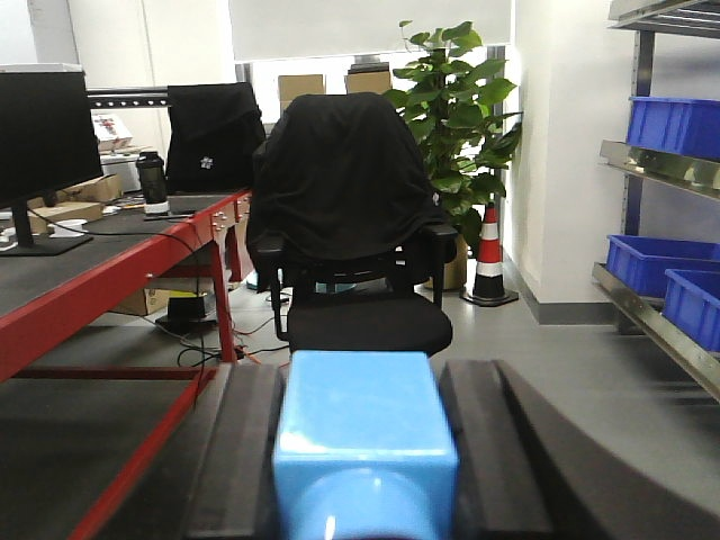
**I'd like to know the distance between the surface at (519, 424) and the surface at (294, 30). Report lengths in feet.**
Straight line: 11.3 ft.

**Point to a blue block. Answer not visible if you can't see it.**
(366, 422)

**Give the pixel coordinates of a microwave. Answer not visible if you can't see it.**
not visible

